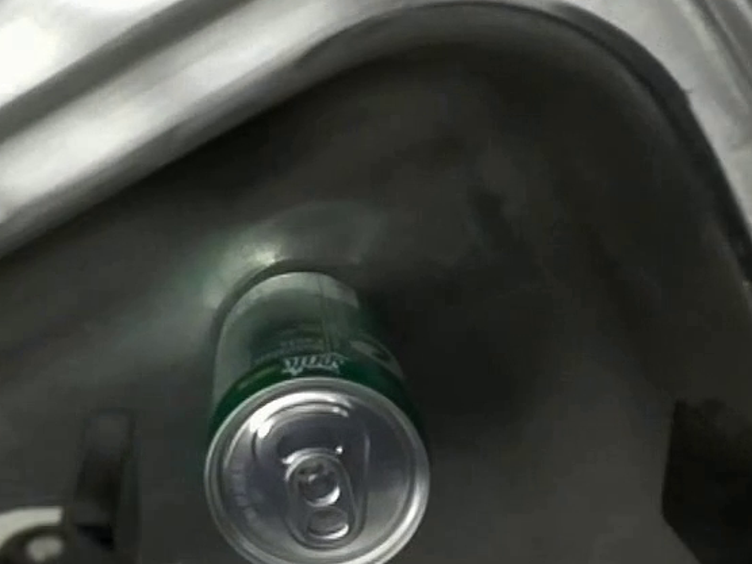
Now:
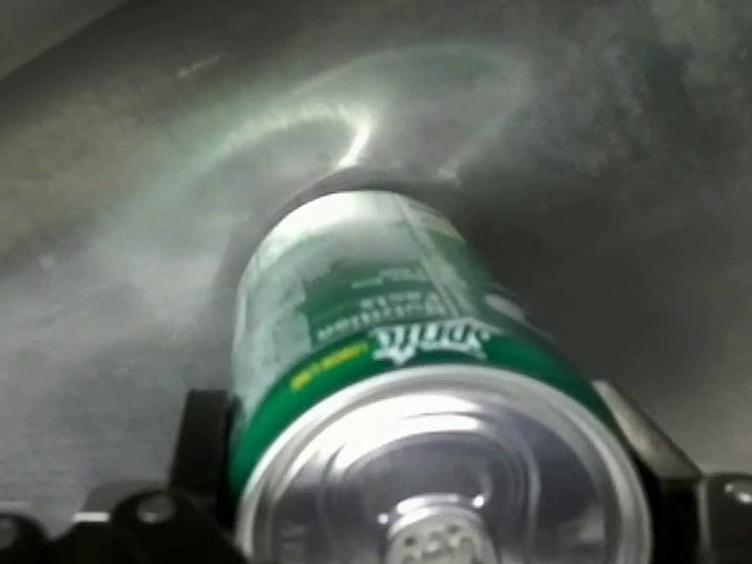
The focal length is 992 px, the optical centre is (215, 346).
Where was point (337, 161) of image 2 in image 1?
[288, 255]
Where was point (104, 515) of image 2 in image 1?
on the gripper
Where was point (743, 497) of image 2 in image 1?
on the gripper
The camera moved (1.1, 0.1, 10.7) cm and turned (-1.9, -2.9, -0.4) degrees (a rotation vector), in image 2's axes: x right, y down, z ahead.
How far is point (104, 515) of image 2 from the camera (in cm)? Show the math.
Match in image 1: it moves with the camera, so can't triangulate
Depth ≈ 12.9 cm
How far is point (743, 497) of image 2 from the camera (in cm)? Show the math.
Match in image 1: it moves with the camera, so can't triangulate
Depth ≈ 12.5 cm
